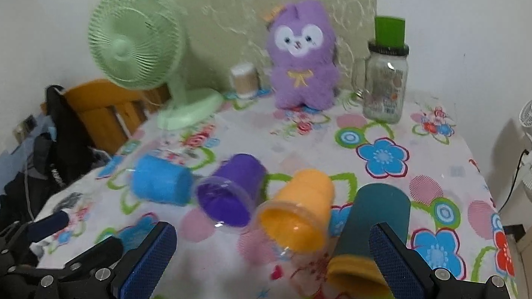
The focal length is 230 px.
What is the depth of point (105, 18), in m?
0.278
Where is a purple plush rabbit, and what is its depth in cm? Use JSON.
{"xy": [300, 46], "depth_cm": 38.5}
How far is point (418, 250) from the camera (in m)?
0.201
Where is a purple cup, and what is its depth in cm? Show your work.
Pixel: (220, 195)
Edge pixels: (207, 214), (266, 171)
Size in pixels = √((266 - 207)² + (214 - 171)²) = 73 px
True size ≈ 9.2 cm
Distance from the camera = focal length · true size / size in pixels = 230 · 9.2 / 73 = 29.0 cm
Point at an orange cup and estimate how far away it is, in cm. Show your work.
Pixel: (279, 215)
Edge pixels: (275, 241), (333, 189)
Size in pixels = √((333 - 275)² + (241 - 189)²) = 78 px
True size ≈ 8.4 cm
Distance from the camera = focal length · true size / size in pixels = 230 · 8.4 / 78 = 24.8 cm
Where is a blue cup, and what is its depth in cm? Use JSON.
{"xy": [158, 180], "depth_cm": 27.2}
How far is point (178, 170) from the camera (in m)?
0.284
